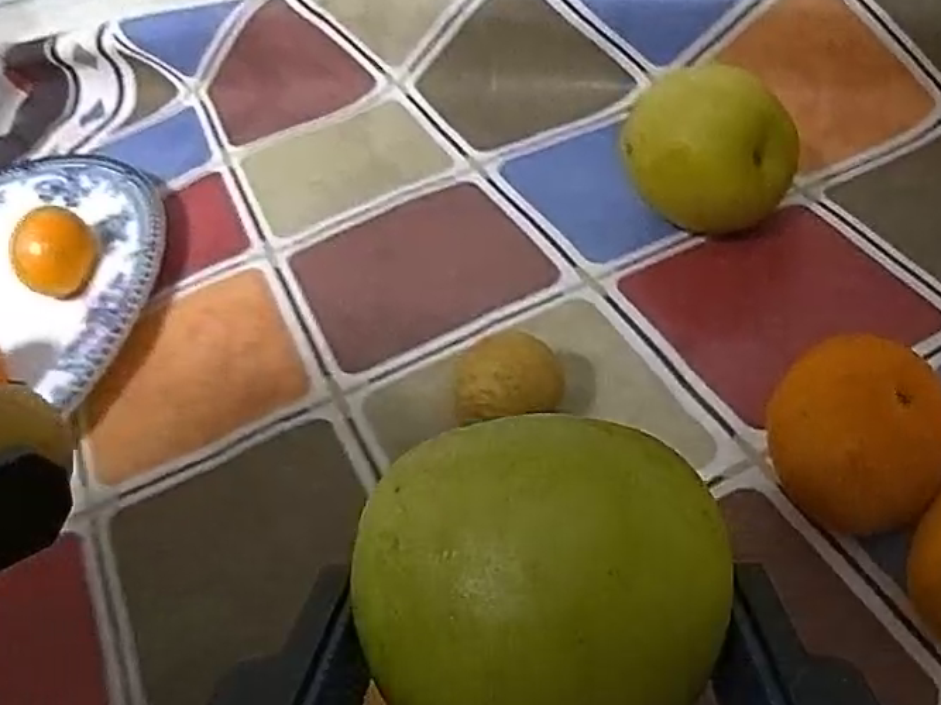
**Question:** Based on the image, is the yellow-green fruit seen at 711,151 more than 10 cm across? (Y/N)
**Answer:** N

**Question:** From the camera's view, does the yellow-green fruit seen at 711,151 sit to the right or to the left of the small tan fruit seen at 508,374?
**Answer:** right

**Question:** quick one: does the yellow-green fruit seen at 711,151 move right or left to get to the large green fruit seen at 539,564?
**Answer:** left

**Question:** Compared to the large green fruit seen at 539,564, is the small tan fruit seen at 508,374 down or up on screen?
**Answer:** up

**Question:** In the photo, compared with the yellow-green fruit seen at 711,151, is the small tan fruit seen at 508,374 down or up?
**Answer:** down

